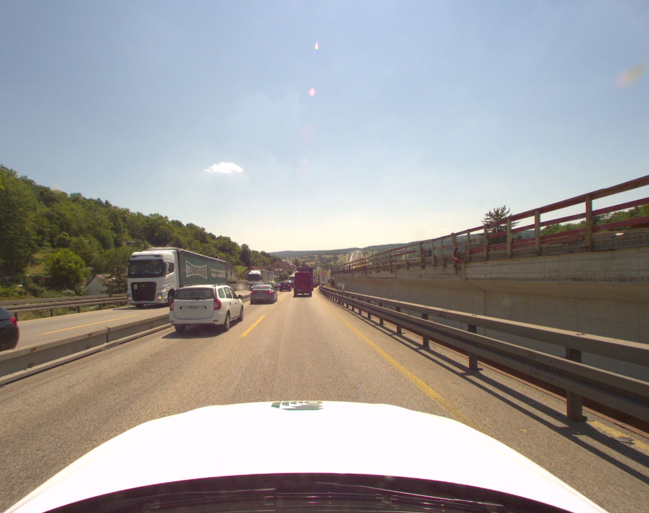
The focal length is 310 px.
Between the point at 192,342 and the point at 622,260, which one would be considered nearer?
the point at 192,342

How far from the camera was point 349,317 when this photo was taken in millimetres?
13620

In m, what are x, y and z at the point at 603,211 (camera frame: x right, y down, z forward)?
(7.27, -1.12, 9.26)

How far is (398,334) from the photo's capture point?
9456mm

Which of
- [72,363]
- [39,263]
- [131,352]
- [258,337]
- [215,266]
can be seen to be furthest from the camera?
[39,263]

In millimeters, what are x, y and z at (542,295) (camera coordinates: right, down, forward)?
(7986, 1466, 12509)

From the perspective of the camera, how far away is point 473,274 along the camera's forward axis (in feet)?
49.4

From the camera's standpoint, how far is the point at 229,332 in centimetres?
956

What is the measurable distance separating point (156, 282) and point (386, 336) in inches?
670

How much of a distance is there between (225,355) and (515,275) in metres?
11.0

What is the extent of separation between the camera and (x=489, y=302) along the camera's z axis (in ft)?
51.2

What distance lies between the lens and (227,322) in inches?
387

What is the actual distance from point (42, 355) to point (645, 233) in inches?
519

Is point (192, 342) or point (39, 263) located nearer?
point (192, 342)

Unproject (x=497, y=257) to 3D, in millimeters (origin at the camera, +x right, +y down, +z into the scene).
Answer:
(6839, 75, 13449)

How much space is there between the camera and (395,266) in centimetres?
2593

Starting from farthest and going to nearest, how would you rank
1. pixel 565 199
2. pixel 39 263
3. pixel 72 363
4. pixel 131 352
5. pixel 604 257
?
pixel 39 263, pixel 565 199, pixel 604 257, pixel 131 352, pixel 72 363

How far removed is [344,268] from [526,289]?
139 ft

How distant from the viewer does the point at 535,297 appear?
12.9 meters

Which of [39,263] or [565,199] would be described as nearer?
[565,199]

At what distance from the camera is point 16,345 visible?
18.0ft

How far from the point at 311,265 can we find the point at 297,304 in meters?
26.7

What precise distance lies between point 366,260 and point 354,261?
25.9 feet
